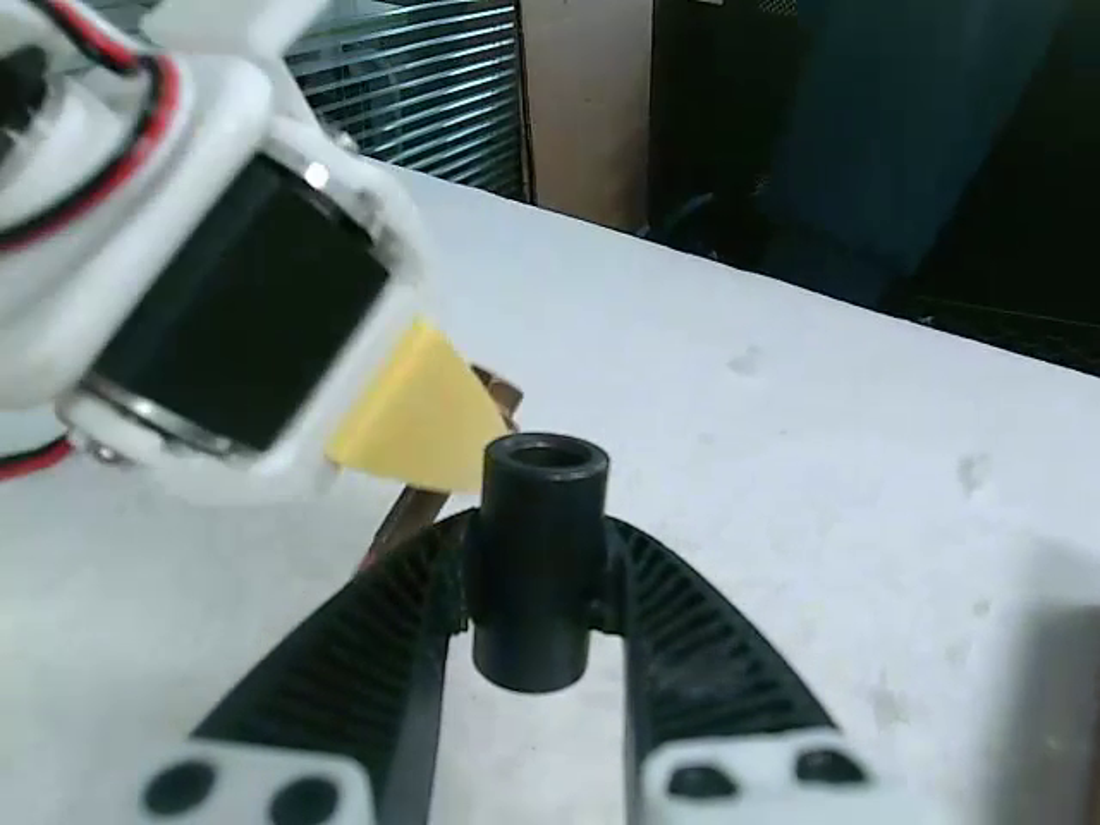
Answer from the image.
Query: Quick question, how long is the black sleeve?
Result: 0.041 meters
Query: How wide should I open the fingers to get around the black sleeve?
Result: 0.022 meters
